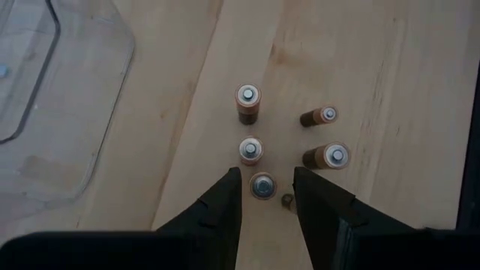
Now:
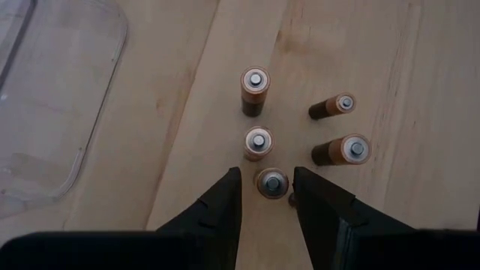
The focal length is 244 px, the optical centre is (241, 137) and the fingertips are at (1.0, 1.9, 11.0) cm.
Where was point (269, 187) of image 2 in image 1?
[260, 189]
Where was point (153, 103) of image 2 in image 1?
[158, 114]
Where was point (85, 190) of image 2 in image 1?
[97, 192]
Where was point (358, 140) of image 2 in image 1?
[339, 147]
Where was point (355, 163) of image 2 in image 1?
[335, 168]
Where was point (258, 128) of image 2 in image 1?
[250, 138]
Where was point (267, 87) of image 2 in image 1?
[258, 100]
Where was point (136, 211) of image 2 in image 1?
[142, 211]
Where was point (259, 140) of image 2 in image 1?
[250, 148]
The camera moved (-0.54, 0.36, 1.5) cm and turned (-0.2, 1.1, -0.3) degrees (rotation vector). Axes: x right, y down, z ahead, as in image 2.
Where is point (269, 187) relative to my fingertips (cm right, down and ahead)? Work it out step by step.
Match in image 1: (260, 189)
Lens distortion: small
With the camera's turn undone = (260, 189) rotated by (0.2, -1.1, 0.3) degrees = (255, 188)
Parallax in x = 255 - 269 = -14 px
Pixels from centre = 255 - 241 = 14 px
Depth = (focal length * move right - pixels from centre * move ahead) / parallax = (244 * (-0.54) - 14 * 1.5) / (-14) = (-131.76 - 21) / (-14) = -152.76 / (-14) = 10.9 cm
Right of the camera = (x - centre x) * depth / focal length = (269 - 241) * 10.9 / 244 = 1.3 cm
Down from the camera = (y - centre y) * depth / focal length = (187 - 137) * 10.9 / 244 = 2.2 cm
From the fingertips = (right, down, depth) - fingertips = (1.3, 2.2, 10.9) - (1.0, 1.9, 11.0) = (0.3, 0.3, -0.1) cm
Would closing now pinch that exact spot? yes
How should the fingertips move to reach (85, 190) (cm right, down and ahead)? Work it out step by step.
Match in image 1: (97, 192)
Lens distortion: small
With the camera's turn undone = (97, 192) rotated by (0.2, -1.1, 0.3) degrees = (90, 191)
Parallax in x = 90 - 85 = 5 px, too small to triangulate
Depth by eye ≈ 15.5 cm
Right of the camera ≈ -10.0 cm
Down from the camera ≈ 3.5 cm
From the fingertips = (right, down, depth) - fingertips = (-10.0, 3.5, 15.5) - (1.0, 1.9, 11.0) = (-11.0, 1.6, 4.5) cm
Would closing now pinch that exact spot? no
